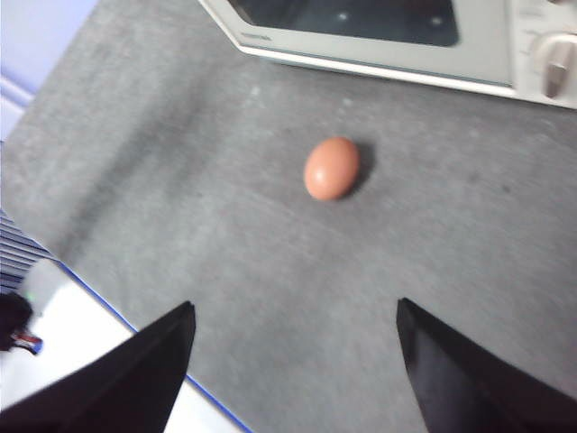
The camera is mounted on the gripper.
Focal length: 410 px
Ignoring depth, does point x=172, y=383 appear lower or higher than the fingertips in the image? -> lower
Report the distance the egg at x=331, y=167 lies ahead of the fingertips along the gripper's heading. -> 0.23 meters
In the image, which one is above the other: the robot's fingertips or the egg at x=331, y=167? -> the egg at x=331, y=167
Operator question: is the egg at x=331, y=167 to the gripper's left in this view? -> no
